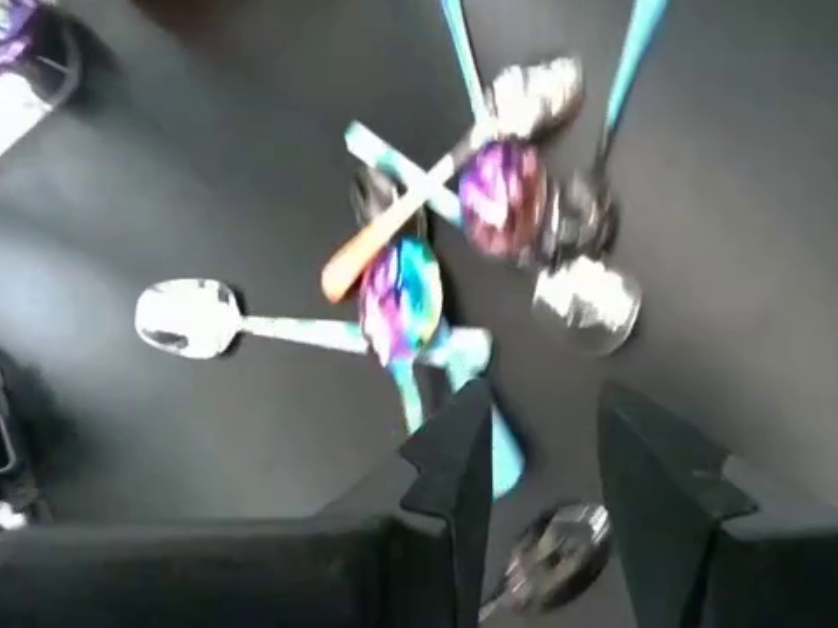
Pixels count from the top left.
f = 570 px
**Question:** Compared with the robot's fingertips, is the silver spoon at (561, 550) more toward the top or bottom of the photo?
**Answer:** bottom

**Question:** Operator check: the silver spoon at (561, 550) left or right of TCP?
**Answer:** right

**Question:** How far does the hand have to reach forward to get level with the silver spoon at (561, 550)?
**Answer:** ~0.099 m

